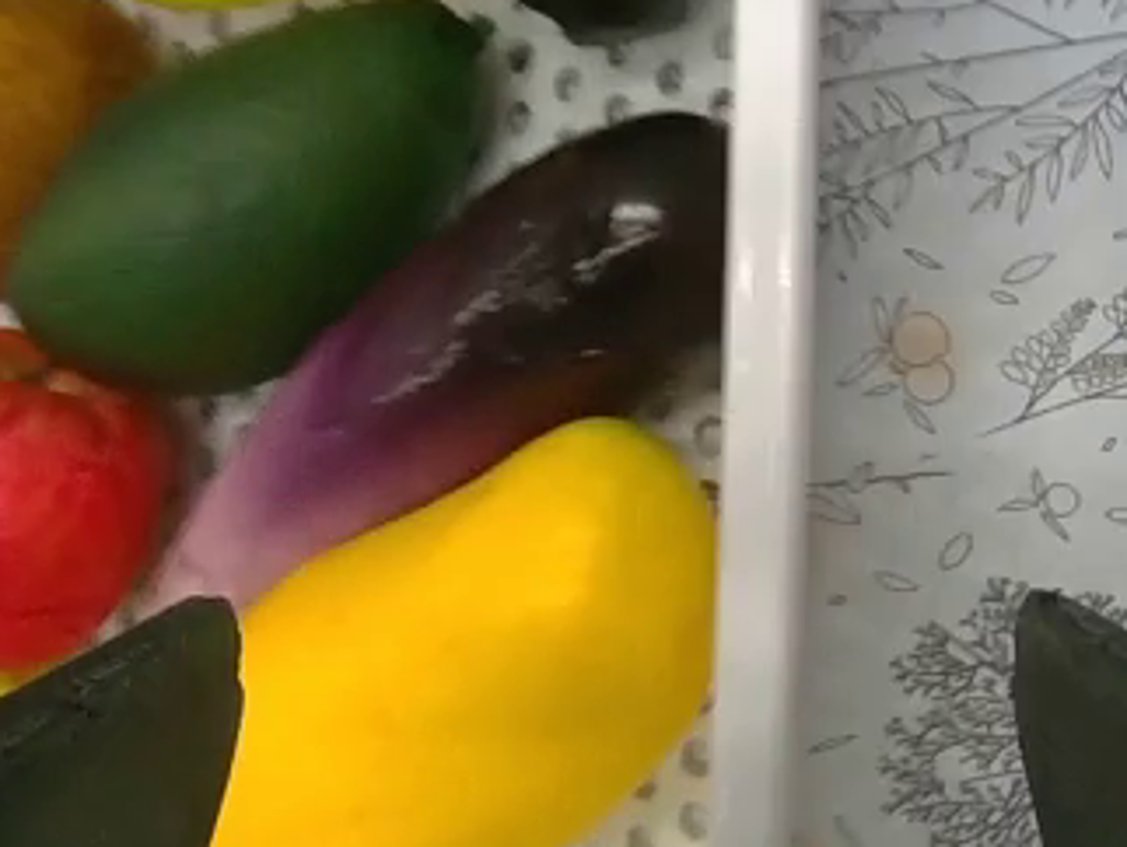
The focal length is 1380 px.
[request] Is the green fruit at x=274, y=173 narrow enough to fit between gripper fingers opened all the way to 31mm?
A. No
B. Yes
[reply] A.
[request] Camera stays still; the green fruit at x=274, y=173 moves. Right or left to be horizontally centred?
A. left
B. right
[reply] B.
